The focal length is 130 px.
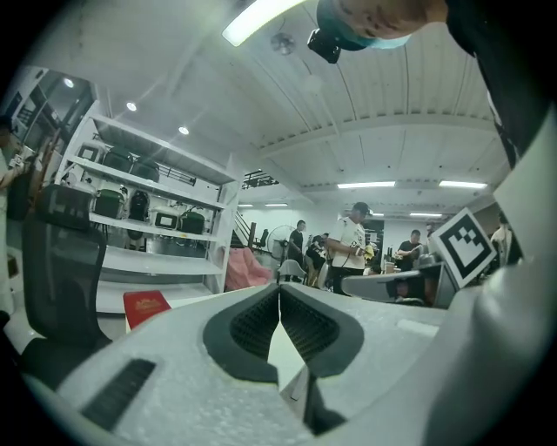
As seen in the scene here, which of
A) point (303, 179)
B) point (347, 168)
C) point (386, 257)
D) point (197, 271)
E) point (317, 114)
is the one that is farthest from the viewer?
point (386, 257)

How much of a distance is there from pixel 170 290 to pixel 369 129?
11.605 feet

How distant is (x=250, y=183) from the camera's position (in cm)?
629.4

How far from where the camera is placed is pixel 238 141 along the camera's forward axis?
229.4 cm

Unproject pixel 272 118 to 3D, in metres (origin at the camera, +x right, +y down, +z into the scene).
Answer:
(-0.098, -1.625, 1.795)

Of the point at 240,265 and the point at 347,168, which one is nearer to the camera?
the point at 240,265

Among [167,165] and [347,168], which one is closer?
[167,165]

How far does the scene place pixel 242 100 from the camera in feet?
4.873

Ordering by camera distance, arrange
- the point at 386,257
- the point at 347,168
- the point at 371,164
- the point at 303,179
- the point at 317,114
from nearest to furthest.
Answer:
the point at 317,114
the point at 371,164
the point at 347,168
the point at 303,179
the point at 386,257

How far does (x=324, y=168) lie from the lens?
3049 millimetres

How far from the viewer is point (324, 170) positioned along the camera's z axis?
3.115 metres

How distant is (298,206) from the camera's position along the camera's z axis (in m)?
5.591

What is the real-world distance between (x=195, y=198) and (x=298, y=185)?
3355mm

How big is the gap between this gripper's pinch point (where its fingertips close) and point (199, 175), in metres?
2.149

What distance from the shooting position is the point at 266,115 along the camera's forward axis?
5.748 feet

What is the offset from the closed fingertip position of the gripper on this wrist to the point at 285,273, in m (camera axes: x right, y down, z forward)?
(0.113, 0.886, 2.093)

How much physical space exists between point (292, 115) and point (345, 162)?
1596 millimetres

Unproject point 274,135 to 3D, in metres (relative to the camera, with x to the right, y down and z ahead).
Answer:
(-0.081, -1.562, 2.196)

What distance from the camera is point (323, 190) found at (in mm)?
3946

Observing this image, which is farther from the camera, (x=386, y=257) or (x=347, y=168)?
(x=386, y=257)

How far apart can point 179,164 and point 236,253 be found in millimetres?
1651

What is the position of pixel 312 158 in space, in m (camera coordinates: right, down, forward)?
(0.758, -1.358, 2.742)

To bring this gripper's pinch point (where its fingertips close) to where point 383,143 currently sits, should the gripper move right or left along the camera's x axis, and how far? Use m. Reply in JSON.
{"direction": "right", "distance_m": 1.836}

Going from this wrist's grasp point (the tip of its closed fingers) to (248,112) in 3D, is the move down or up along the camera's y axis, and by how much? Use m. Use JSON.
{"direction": "up", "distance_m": 1.744}

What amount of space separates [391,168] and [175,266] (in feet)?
14.071

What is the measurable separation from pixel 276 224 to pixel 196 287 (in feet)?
14.591

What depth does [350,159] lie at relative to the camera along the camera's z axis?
2.495 metres
